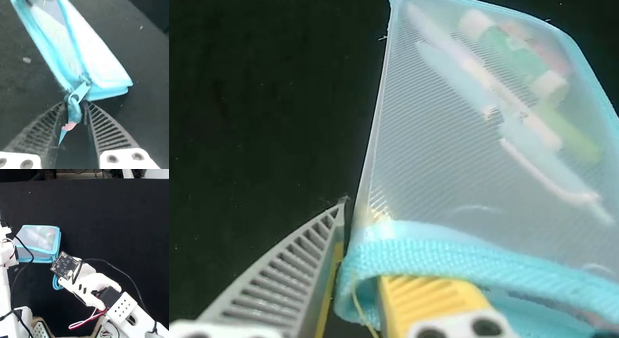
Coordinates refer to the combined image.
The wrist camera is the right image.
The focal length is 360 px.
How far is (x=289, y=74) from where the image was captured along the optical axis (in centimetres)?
24.6

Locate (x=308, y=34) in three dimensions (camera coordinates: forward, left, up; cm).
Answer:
(24.8, 6.0, 9.4)

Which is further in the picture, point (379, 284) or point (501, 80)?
point (501, 80)

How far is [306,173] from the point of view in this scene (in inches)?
9.59

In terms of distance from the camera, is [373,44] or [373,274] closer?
[373,274]

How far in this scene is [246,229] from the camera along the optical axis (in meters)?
0.242

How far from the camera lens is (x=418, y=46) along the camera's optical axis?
0.743 ft

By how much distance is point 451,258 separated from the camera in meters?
0.100

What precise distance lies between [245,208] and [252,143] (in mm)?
45

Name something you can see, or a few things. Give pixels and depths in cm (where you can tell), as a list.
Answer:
- teal binding (457, 254): 10.0 cm
- pouch (473, 160)
- stationery (520, 82): 23.0 cm

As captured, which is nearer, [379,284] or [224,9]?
[379,284]

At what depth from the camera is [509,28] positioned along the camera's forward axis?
246 mm

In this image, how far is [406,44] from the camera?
0.226 m

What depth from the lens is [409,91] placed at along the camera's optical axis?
199mm

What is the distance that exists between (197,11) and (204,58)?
3.5 centimetres

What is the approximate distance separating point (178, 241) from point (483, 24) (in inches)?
10.01

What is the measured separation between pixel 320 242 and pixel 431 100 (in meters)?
0.115

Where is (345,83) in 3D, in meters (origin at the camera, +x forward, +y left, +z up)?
(0.247, 0.034, 0.060)
